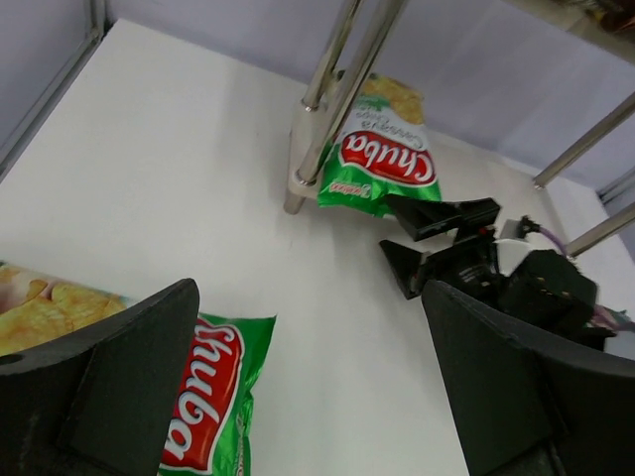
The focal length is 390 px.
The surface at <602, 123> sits 24.2 inches from the camera.
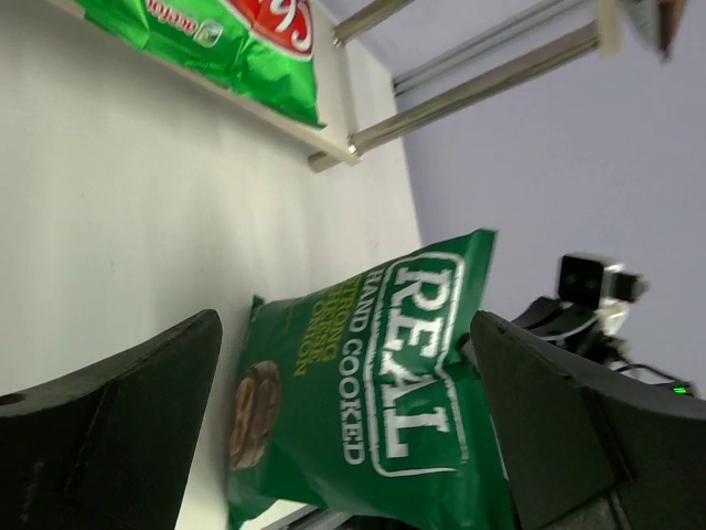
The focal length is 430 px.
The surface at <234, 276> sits 15.7 inches from the camera.
